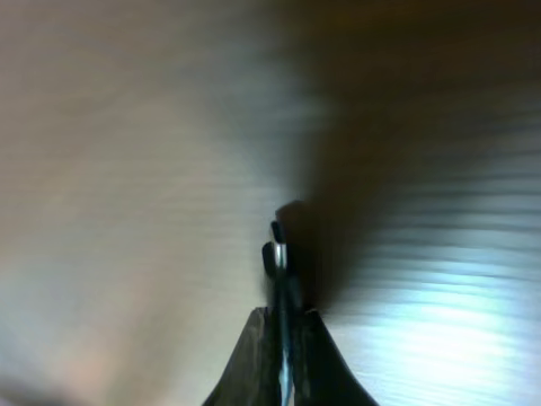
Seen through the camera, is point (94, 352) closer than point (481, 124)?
No

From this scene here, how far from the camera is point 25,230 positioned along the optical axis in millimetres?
128

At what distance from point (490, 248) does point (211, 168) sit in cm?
5.2

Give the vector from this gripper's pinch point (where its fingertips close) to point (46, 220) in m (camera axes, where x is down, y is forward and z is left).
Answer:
(-0.029, 0.022, 0.072)

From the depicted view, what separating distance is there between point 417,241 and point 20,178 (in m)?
0.106

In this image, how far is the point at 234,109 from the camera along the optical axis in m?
0.062

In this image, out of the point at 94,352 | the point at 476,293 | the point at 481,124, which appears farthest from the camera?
the point at 94,352

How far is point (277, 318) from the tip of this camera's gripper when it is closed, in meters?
0.015

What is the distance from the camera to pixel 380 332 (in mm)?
90

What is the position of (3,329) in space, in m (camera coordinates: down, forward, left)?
(0.091, 0.262, 0.192)

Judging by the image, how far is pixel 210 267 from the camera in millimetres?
99

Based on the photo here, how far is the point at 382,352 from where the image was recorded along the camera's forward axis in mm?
96

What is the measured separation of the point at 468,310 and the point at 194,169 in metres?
0.062

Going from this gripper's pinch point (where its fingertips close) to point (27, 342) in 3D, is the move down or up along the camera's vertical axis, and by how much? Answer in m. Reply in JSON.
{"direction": "down", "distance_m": 0.066}

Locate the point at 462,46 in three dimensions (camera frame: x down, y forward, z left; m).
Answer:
(-0.019, 0.044, -0.023)

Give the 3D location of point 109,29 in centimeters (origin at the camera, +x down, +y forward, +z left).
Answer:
(-2.9, 6.1, 2.7)

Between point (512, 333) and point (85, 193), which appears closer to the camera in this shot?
point (512, 333)

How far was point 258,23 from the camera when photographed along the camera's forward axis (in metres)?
0.051

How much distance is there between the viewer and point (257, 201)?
7.4 centimetres

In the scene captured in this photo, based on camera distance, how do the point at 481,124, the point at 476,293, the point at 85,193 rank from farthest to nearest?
1. the point at 85,193
2. the point at 476,293
3. the point at 481,124

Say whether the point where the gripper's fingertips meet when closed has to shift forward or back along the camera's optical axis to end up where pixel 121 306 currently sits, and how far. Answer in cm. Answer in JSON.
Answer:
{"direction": "forward", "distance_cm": 4.8}

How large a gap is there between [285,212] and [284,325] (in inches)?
0.99

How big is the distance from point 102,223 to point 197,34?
6.9 centimetres

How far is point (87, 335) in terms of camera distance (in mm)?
191

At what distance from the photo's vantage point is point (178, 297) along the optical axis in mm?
118

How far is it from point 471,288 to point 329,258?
1.09 inches

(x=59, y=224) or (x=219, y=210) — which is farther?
(x=59, y=224)
